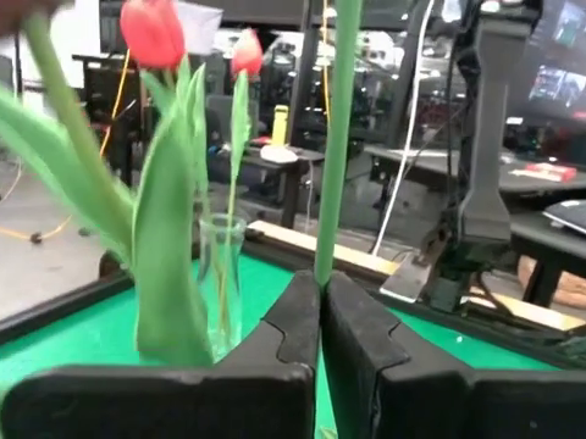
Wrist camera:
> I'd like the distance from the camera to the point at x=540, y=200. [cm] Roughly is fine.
88 centimetres
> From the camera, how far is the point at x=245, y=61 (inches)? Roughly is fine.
16 inches
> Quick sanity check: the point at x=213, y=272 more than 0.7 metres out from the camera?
no
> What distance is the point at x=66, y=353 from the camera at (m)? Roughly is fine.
0.37 metres
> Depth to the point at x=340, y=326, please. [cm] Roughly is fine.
8 centimetres
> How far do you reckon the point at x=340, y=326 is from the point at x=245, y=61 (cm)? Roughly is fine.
37 centimetres
